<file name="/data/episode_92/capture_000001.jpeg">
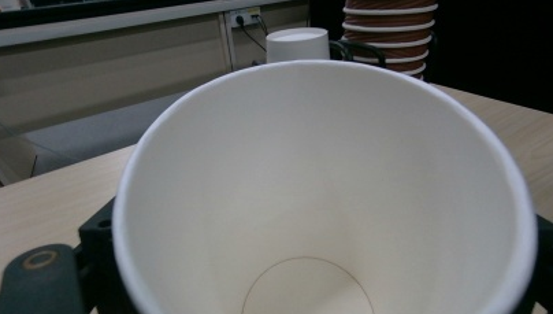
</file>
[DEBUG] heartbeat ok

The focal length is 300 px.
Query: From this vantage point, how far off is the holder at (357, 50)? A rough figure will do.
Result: ~291 millimetres
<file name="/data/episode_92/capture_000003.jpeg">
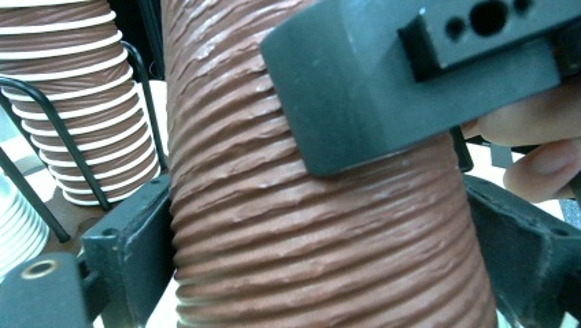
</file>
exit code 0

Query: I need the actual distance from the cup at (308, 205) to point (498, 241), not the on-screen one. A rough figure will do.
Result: ~50 millimetres
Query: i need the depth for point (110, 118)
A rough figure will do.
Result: ~226 millimetres
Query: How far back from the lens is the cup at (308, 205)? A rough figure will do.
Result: ~49 millimetres
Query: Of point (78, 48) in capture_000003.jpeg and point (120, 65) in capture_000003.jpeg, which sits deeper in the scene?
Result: Point (120, 65) in capture_000003.jpeg
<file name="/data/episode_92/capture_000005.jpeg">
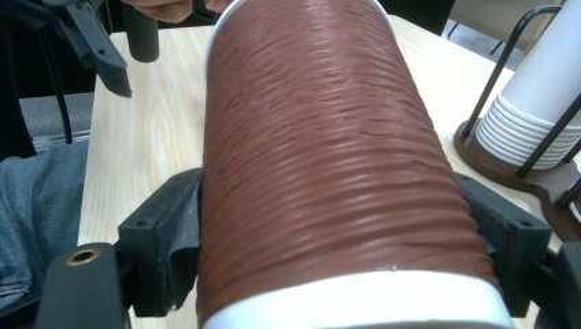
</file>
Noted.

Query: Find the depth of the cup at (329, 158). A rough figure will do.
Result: ~57 millimetres
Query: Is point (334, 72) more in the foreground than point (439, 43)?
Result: Yes
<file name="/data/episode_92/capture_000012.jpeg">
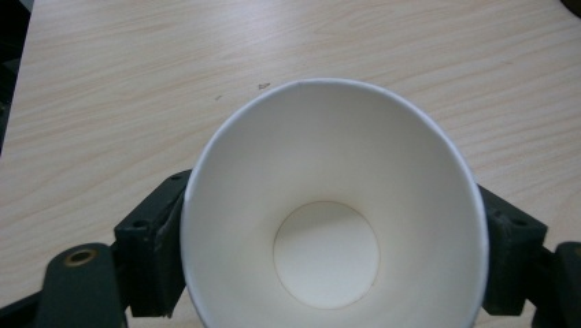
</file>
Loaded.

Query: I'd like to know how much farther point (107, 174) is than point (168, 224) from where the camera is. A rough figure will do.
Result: ~123 millimetres
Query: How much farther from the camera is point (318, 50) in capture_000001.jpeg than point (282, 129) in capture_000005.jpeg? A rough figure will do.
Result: 185 millimetres
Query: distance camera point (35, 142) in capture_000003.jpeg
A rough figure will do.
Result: ~230 millimetres
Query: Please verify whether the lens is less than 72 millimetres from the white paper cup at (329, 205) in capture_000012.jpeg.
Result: No
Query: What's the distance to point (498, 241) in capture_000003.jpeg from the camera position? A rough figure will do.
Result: ~68 millimetres
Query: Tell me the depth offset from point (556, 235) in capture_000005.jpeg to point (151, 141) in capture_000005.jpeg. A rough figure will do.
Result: ~61 millimetres
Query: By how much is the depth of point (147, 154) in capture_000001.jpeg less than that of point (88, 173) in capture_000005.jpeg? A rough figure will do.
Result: 180 millimetres
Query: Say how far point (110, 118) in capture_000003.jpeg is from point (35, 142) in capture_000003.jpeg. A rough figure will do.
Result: ~64 millimetres
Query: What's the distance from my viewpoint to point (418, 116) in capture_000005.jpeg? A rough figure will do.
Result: ~70 millimetres
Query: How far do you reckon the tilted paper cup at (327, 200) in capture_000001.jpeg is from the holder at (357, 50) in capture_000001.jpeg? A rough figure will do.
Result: ~217 millimetres
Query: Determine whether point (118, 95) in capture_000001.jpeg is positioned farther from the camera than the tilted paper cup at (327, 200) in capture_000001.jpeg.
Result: Yes
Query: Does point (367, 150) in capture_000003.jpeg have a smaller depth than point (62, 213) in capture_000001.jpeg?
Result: Yes
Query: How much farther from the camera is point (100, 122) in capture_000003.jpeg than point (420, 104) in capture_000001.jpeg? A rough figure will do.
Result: 137 millimetres
